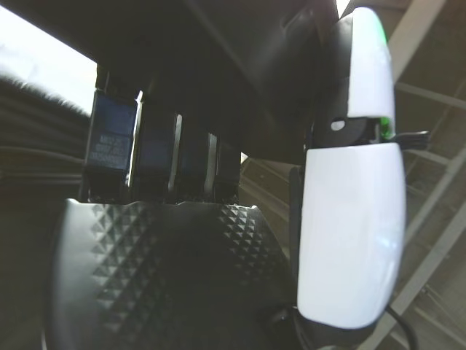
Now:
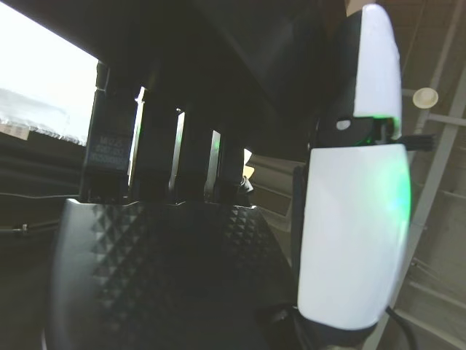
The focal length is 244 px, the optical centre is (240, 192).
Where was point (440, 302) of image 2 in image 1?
[443, 336]
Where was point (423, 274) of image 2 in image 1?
[432, 303]
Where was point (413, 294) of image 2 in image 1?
[417, 320]
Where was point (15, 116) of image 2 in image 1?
out of view
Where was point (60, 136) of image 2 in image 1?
[26, 82]
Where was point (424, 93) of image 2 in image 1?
out of view
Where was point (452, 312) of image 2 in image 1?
out of view
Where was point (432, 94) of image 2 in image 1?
out of view
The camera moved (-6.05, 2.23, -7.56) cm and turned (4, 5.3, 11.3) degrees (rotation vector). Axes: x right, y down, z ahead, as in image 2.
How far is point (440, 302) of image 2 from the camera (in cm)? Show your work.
In image 1: (443, 336)
Lens distortion: too large to triangulate
Estimated depth ~ 204.8 cm
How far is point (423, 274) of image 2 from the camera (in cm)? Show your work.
In image 1: (432, 303)
Lens distortion: too large to triangulate
Estimated depth ~ 213.1 cm
